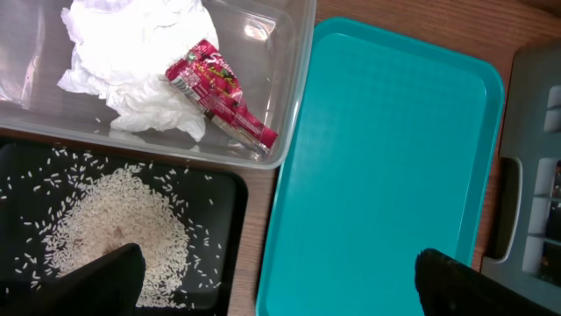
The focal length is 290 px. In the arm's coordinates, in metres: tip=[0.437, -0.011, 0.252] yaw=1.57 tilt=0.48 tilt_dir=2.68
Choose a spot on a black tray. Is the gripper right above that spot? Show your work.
Black tray: pixel (24, 156)
Spot straight below the gripper: (232, 179)
Offset right in the picture ≈ -0.217 m
Offset up in the picture ≈ 0.026 m
Picture right, in the arm's axes = (cos(yaw), sin(yaw)) = (cos(1.57), sin(1.57)) = (0.001, 1.000)
Picture up, in the arm's axes = (-sin(yaw), cos(yaw)) = (-1.000, 0.001)
Move = offset right · picture right + offset up · picture up = -0.217 · (0.001, 1.000) + 0.026 · (-1.000, 0.001) = (-0.026, -0.217) m
New position = tip + move = (0.437, -0.011) + (-0.026, -0.217) = (0.411, -0.228) m
Length of the move = √((-0.026)² + (-0.217)²) = 0.219 m
Lined up (within 0.02 m)? 0.219 ≥ 0.02, so no
